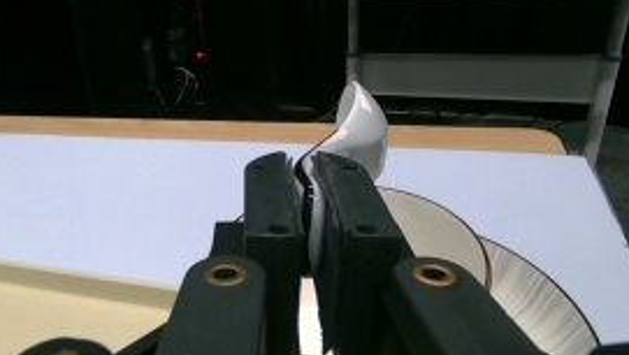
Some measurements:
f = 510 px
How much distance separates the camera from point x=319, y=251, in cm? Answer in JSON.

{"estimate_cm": 9.2}

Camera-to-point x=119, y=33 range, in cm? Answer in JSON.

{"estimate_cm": 148.3}

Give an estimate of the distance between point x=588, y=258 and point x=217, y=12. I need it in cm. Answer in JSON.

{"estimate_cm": 165.8}

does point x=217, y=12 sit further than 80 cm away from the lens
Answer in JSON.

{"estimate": true}

